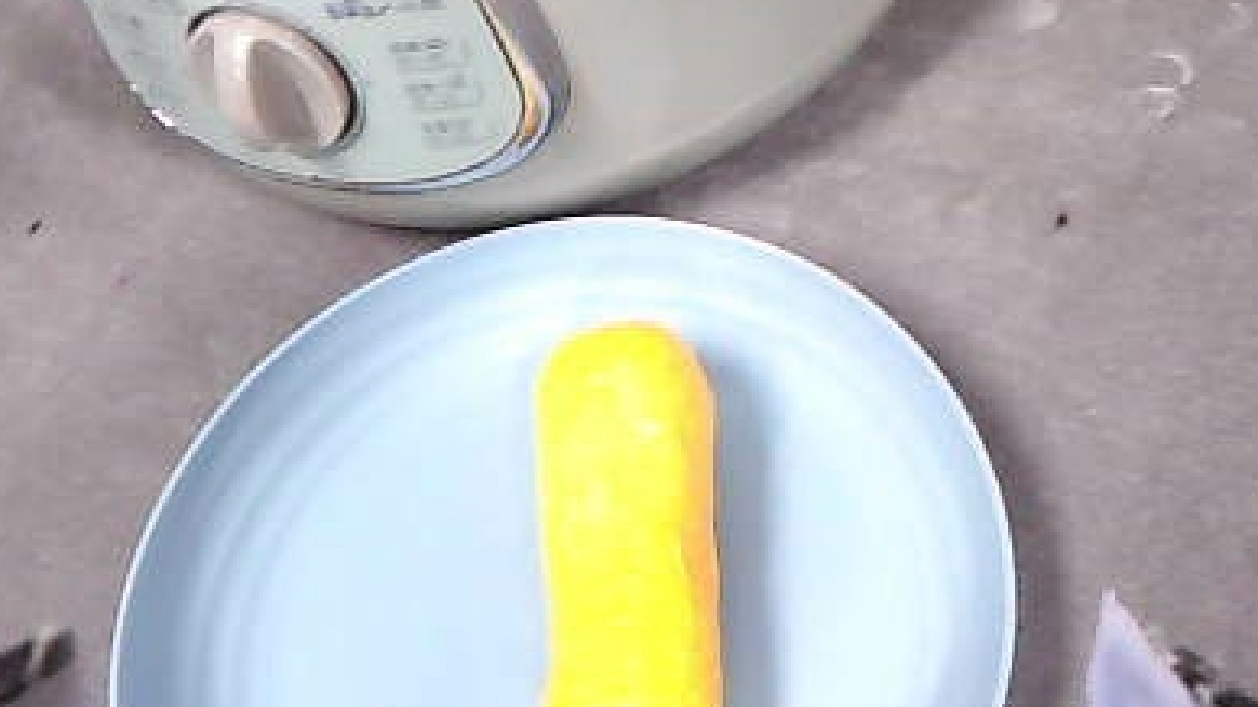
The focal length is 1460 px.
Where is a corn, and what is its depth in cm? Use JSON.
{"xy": [624, 400], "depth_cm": 31.9}
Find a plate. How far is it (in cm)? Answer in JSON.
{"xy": [329, 627], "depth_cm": 34.7}
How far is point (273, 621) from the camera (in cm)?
35.0
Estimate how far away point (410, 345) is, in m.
0.38
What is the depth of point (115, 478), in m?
0.39
